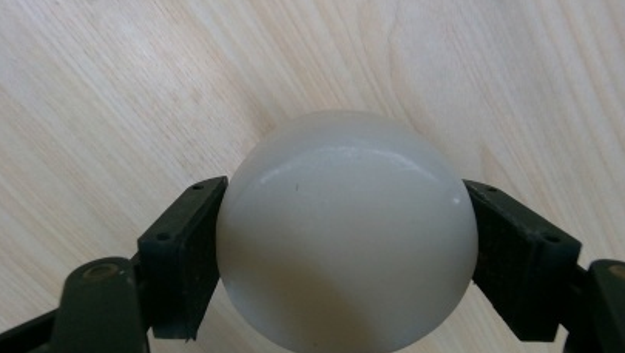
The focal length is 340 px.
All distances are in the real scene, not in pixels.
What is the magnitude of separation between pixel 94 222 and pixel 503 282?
166 mm

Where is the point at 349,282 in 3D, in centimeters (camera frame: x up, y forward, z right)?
(-2.5, 7.9, 0.9)

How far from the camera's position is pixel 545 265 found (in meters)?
0.067

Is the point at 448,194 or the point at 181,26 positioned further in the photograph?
the point at 181,26

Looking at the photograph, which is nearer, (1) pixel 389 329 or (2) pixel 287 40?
(1) pixel 389 329

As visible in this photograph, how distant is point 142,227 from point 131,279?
0.343ft

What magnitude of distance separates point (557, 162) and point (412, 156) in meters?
0.121

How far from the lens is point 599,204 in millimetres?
160

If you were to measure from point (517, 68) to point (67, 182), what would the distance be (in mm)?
202

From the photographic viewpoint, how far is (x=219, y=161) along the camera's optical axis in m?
0.148

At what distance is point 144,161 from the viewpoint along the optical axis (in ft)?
0.483

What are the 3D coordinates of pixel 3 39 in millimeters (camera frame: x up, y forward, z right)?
(54, 131, -121)

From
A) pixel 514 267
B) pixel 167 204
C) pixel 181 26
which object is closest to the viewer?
pixel 514 267

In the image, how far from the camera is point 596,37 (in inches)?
5.41

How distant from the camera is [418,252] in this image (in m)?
0.077

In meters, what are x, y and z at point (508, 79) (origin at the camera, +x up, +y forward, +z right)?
(0.041, 0.141, 0.083)

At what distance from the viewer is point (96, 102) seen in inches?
5.49

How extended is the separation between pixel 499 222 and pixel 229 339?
15.6 centimetres

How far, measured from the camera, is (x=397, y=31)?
0.134 metres

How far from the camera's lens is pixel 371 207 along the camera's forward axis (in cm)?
7.3

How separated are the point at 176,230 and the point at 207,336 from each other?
136mm

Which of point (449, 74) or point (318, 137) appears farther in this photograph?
point (449, 74)

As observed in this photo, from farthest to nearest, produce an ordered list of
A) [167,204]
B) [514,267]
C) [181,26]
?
[167,204] > [181,26] > [514,267]
